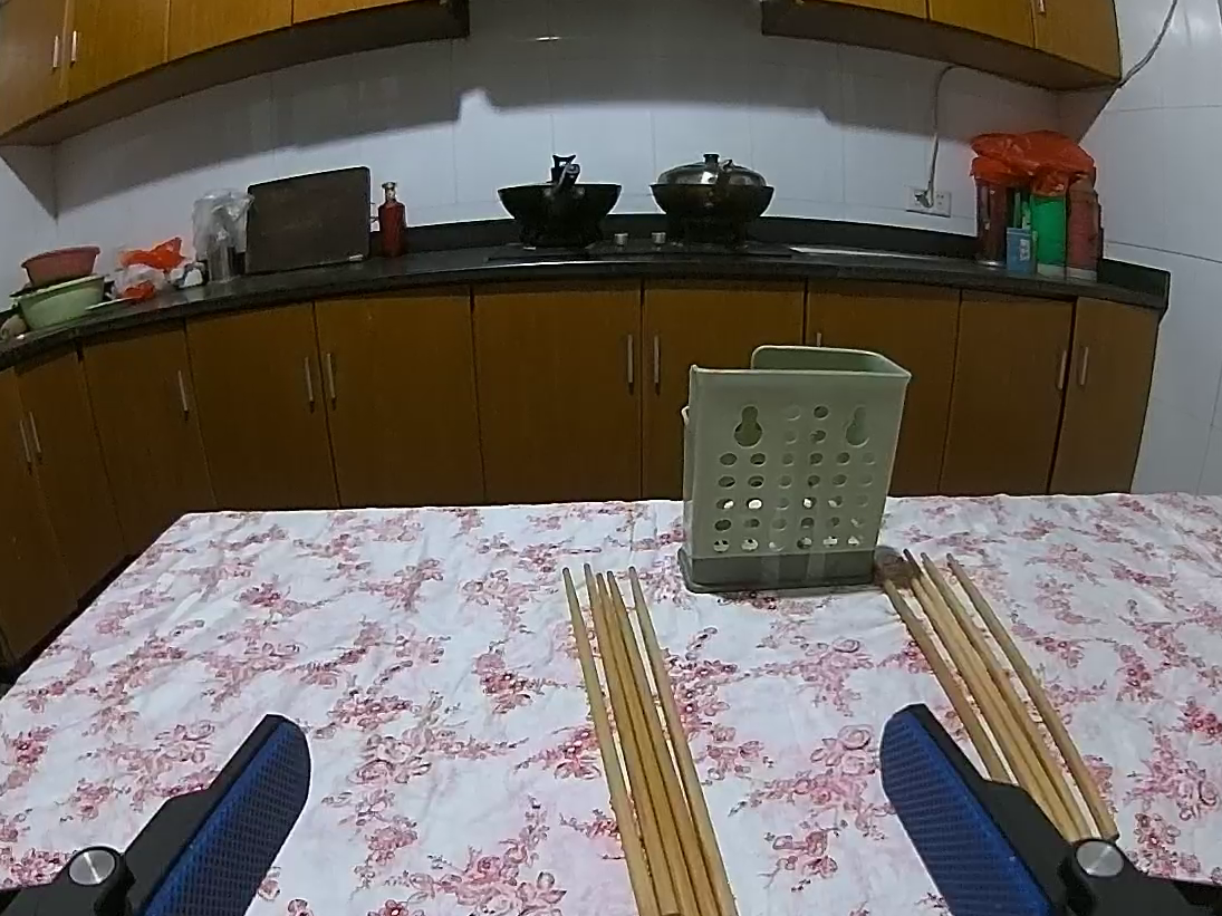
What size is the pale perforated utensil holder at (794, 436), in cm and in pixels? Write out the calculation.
Actual span ≈ 15.7 cm
Opposite edges: (790, 587), (799, 346)
Span in pixels = √((799 - 790)² + (587 - 346)²) = 241 px
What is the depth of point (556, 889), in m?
0.23
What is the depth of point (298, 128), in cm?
176.9
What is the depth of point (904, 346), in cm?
152.5
